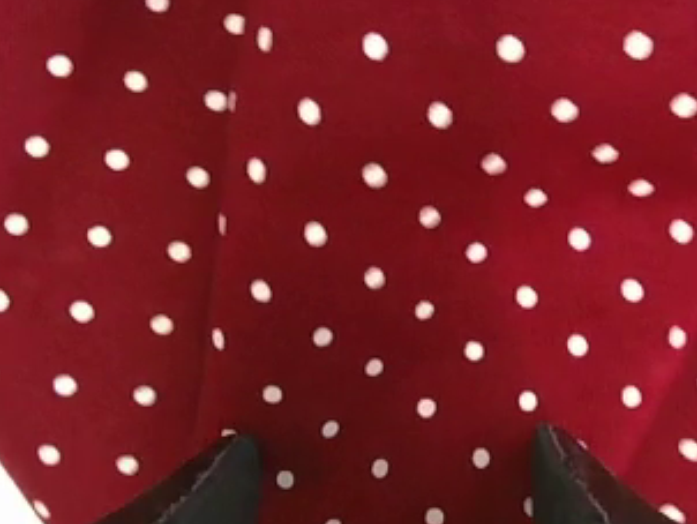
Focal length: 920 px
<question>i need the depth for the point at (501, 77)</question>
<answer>The camera is separated from the point at (501, 77) by 13.6 cm.</answer>
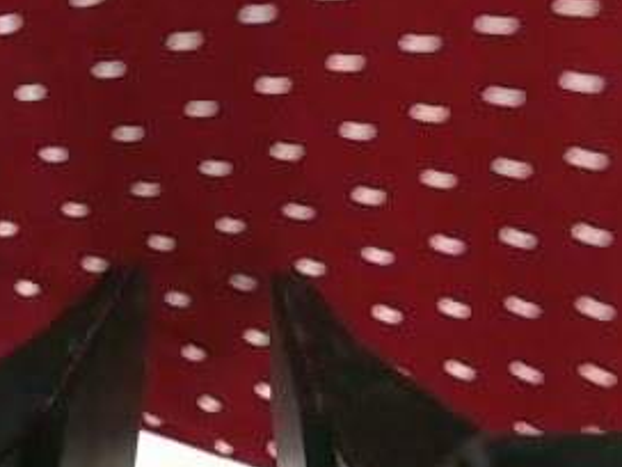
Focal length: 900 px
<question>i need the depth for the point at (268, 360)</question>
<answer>The camera is separated from the point at (268, 360) by 18.0 cm.</answer>
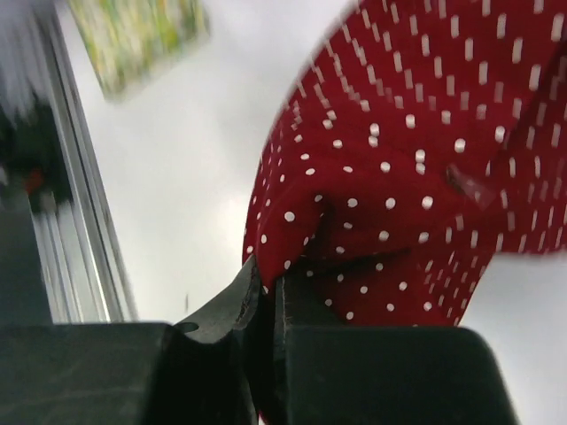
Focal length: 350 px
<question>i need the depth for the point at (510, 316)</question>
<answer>The camera is separated from the point at (510, 316) by 30.6 cm.</answer>
